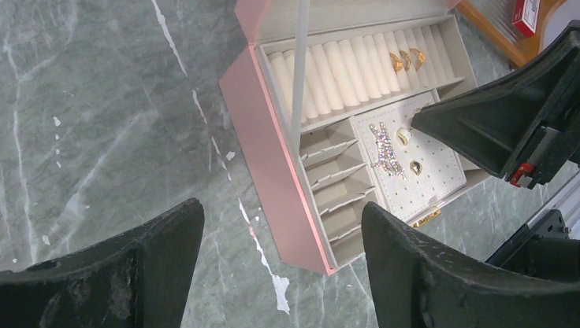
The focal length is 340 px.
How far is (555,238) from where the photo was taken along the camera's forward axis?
1.525ft

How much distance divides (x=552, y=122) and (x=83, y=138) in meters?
0.32

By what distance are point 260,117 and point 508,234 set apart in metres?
0.42

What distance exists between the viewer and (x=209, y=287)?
0.909ft

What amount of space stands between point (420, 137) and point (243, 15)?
0.18m

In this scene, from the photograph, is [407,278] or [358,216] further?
[358,216]

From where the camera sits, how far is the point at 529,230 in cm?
48.9

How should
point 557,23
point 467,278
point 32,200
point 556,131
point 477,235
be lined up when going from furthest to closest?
point 557,23 > point 477,235 > point 32,200 > point 556,131 > point 467,278

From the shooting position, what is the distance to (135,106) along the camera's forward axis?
0.876ft

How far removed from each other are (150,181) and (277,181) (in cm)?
10.0

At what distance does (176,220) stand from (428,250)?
3.13 inches

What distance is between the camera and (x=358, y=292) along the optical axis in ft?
1.13

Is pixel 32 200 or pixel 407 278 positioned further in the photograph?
pixel 32 200

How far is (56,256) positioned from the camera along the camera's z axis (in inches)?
9.17

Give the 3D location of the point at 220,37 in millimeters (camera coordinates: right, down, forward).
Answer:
(-63, -114, 307)

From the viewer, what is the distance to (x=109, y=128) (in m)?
0.26

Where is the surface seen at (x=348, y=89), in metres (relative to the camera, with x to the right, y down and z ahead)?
(0.048, -0.062, 0.280)

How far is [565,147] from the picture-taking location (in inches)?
8.01

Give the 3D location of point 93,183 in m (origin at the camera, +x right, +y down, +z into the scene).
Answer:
(-0.143, 0.014, 0.248)

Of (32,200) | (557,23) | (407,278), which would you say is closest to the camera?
(407,278)

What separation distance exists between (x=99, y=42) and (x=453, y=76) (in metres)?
0.33

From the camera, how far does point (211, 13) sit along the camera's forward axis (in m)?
0.30

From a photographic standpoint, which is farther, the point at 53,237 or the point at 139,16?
the point at 139,16
